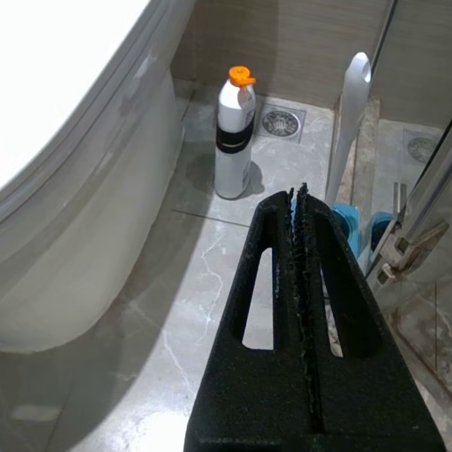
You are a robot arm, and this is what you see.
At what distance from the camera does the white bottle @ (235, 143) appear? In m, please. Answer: 0.688 metres from the camera.
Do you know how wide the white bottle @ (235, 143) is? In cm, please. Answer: My estimate is 5.7 centimetres.
